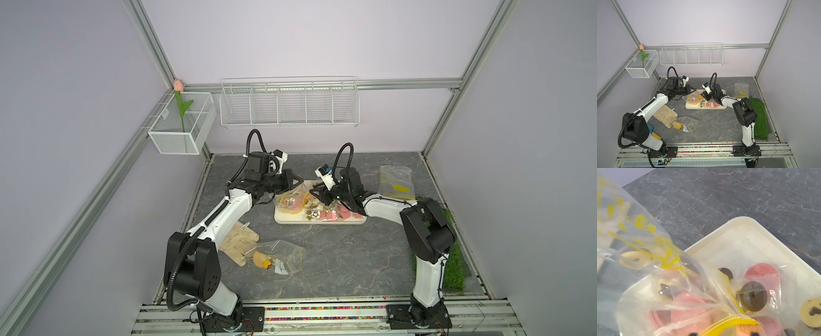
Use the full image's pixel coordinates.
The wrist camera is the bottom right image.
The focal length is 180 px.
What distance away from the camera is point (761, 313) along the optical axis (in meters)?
0.192

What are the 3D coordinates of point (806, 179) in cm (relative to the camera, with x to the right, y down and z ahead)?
(19.0, -13.2, 32.4)

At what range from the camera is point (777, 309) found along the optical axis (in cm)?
19.3

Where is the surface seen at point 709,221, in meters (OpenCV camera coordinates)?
(0.003, -0.055, 0.330)

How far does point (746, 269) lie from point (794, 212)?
0.132 metres

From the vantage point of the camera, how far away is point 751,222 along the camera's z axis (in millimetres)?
269

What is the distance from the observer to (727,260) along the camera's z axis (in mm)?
260

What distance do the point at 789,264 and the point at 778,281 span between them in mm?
29

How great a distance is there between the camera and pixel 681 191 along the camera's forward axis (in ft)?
1.365

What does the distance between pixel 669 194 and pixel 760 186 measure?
21.3cm

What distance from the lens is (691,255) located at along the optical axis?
10.89 inches

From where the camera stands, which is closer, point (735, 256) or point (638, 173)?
point (735, 256)

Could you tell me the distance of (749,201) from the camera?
33.0 cm

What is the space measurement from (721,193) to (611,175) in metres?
0.328

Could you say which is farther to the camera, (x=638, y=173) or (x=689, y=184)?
(x=638, y=173)

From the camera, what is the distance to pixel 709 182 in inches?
16.07

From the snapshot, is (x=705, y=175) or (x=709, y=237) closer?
(x=709, y=237)

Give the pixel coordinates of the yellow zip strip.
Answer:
(731, 325)
